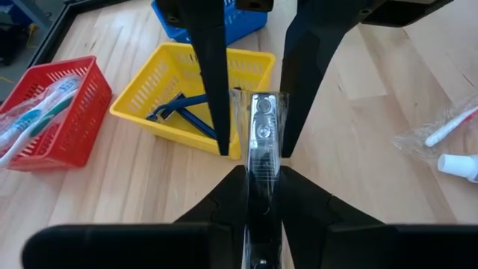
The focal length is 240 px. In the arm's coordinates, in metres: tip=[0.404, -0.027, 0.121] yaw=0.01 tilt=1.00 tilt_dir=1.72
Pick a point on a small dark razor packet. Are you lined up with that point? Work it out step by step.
Small dark razor packet: at (261, 138)
Spot straight below the gripper: (263, 178)
Offset right in the picture ~ 0.003 m
Offset up in the picture ~ 0.009 m
Picture right, in the arm's axes = (cos(yaw), sin(yaw)) = (cos(0.01), sin(0.01)) = (1.000, 0.010)
Picture up, in the arm's axes = (-sin(yaw), cos(yaw)) = (-0.010, 1.000)
Move = offset right * picture right + offset up * picture up = 0.003 * (1.000, 0.010) + 0.009 * (-0.010, 1.000) = (0.003, 0.009) m
New position = tip + move = (0.404, -0.027) + (0.003, 0.009) = (0.407, -0.018) m
Length of the move = sqrt(0.003**2 + 0.009**2) = 0.009 m
Lined up (within 0.02 m)? 0.009 < 0.02, so yes
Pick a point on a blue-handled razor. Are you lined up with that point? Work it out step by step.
Blue-handled razor: at (180, 108)
Spot straight below the gripper: (263, 178)
Offset right in the picture ~ -0.103 m
Offset up in the picture ~ 0.145 m
Picture right, in the arm's axes = (cos(yaw), sin(yaw)) = (cos(0.01), sin(0.01)) = (1.000, 0.010)
Picture up, in the arm's axes = (-sin(yaw), cos(yaw)) = (-0.010, 1.000)
Move = offset right * picture right + offset up * picture up = -0.103 * (1.000, 0.010) + 0.145 * (-0.010, 1.000) = (-0.104, 0.144) m
New position = tip + move = (0.404, -0.027) + (-0.104, 0.144) = (0.300, 0.117) m
Length of the move = sqrt((-0.104)**2 + 0.144**2) = 0.178 m
Lined up (within 0.02 m)? 0.178 >= 0.02, so no
